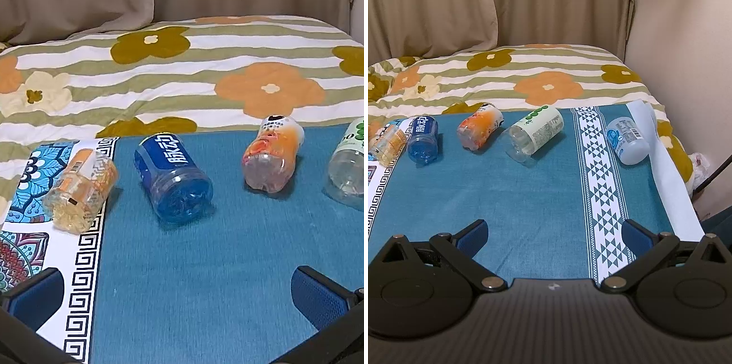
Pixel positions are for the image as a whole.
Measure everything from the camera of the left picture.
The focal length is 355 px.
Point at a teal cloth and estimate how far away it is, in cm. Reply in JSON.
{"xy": [208, 265], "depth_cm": 34.6}
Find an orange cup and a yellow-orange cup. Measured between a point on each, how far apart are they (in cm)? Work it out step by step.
Orange cup: pixel (271, 158), depth ≈ 36.8 cm
Yellow-orange cup: pixel (83, 184), depth ≈ 36.3 cm
Gap across the image ≈ 20.2 cm
Depth gap = 36.8 − 36.3 = 0.5 cm
Total distance = √(gap across the image² + depth gap²) = √(20.2² + 0.5²) = 20.2 cm
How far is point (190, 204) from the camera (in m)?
0.37
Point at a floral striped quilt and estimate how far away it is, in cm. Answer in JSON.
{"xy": [137, 73], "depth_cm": 99.9}
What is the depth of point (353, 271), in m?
0.32
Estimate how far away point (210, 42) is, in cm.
107.5
